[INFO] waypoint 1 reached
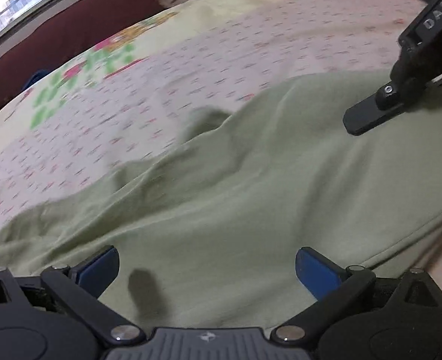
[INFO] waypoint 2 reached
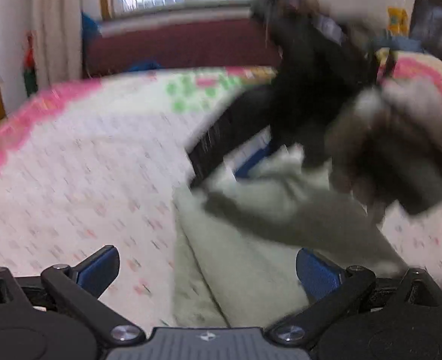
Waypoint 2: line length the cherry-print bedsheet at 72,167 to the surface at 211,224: 0.266 meters.
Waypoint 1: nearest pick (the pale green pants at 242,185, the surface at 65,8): The pale green pants at 242,185.
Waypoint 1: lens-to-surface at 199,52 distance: 0.465 meters.
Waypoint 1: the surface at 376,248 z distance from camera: 0.127 meters.
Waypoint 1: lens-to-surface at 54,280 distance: 0.075 meters.
